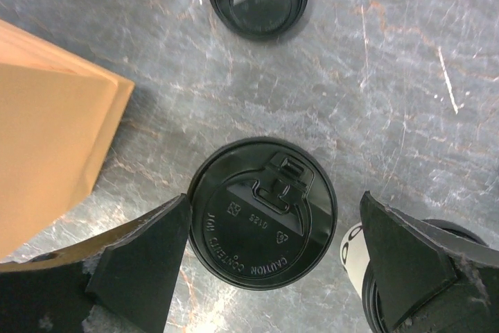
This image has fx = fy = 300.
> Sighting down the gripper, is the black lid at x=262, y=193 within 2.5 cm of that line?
yes
